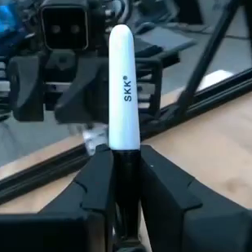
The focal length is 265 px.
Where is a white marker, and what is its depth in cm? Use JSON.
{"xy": [121, 90], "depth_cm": 10.3}
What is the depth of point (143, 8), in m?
3.583
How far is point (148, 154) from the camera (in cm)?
9.5
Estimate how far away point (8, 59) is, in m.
0.251
